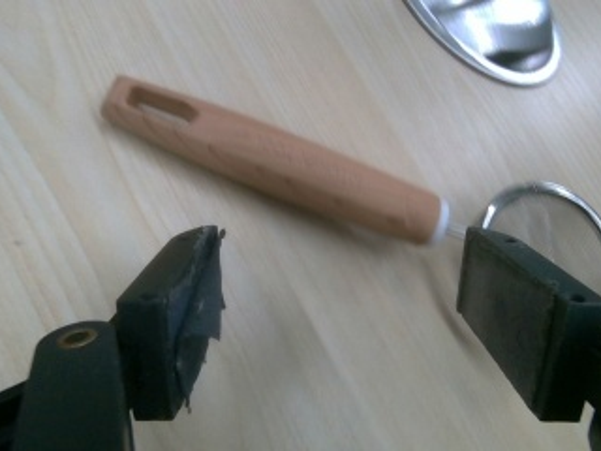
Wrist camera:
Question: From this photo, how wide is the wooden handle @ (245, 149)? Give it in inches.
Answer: 0.9 in.

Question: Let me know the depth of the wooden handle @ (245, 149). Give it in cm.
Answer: 14.2 cm.

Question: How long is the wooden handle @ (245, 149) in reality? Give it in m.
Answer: 0.126 m.

